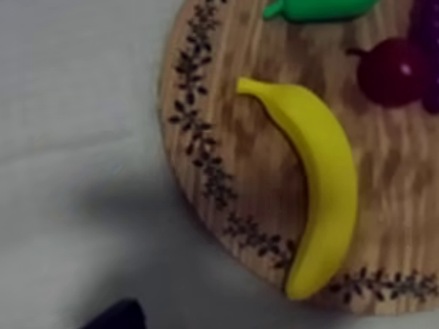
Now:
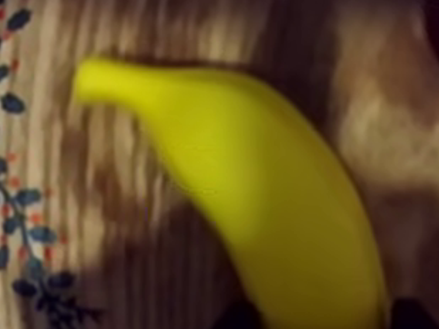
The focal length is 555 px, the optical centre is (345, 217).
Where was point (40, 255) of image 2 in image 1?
[208, 150]
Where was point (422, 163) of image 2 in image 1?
[359, 128]
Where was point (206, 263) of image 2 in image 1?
[277, 160]
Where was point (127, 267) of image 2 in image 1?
[245, 158]
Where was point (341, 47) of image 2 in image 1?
[327, 85]
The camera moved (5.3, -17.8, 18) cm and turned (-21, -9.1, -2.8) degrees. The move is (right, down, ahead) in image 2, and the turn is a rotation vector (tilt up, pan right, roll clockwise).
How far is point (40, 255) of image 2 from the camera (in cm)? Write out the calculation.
In image 1: (208, 150)
Lens distortion: too large to triangulate
Estimated depth ≈ 13.2 cm
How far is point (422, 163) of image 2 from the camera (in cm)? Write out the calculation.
In image 1: (359, 128)
Lens distortion: small
Corrected for the turn = (359, 128) rotated by (21, 9.1, 2.8) degrees = (468, -106)
Parallax in y = -106 - 163 = -269 px
Pixels from centre = -106 - 217 = -323 px
Depth = (focal length * move down - pixels from centre * move ahead) / parallax = (555 * (-17.8) - (-323) * 18) / (-269) = (-9879 - (-5814)) / (-269) = -4065 / (-269) = 15.1 cm
